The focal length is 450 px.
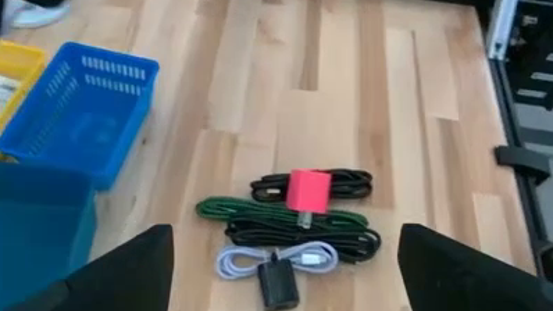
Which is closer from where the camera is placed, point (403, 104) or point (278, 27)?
point (403, 104)

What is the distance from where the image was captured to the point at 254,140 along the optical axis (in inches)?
20.25

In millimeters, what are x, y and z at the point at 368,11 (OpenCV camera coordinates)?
(133, -209, 668)

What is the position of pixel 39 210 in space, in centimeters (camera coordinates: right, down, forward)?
(-23.6, 5.5, 43.2)

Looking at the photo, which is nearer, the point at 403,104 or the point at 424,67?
the point at 403,104

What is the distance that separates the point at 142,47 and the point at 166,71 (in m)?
0.052

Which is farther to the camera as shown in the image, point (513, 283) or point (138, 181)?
point (138, 181)

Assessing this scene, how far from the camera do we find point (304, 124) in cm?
53.6

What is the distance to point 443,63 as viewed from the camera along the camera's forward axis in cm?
62.4

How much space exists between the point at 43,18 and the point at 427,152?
0.511m

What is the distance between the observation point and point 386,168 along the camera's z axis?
513mm

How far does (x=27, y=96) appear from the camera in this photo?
43.4 centimetres

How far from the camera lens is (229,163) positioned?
0.493 meters

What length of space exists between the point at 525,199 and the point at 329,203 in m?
0.223

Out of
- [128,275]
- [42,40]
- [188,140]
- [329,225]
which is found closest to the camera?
[128,275]

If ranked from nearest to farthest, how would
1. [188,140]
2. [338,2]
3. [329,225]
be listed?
[329,225], [188,140], [338,2]

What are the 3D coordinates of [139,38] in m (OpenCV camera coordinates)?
(-0.180, -0.154, 0.584)

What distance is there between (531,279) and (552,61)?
2.689ft

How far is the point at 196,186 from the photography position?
47.1 centimetres

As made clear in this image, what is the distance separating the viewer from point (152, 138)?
0.499 meters

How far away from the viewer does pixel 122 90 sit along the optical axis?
514mm

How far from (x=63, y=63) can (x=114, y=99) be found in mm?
67

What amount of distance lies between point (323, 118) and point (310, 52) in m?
0.114
